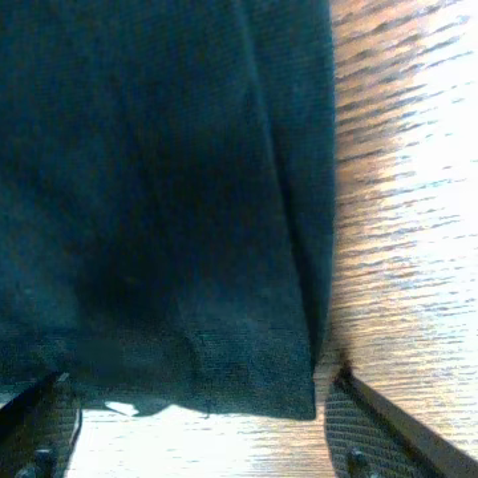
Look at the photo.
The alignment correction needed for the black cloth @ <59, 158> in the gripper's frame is 0.9 in to the left and 2.1 in up.
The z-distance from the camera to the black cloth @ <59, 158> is 2.8 in.
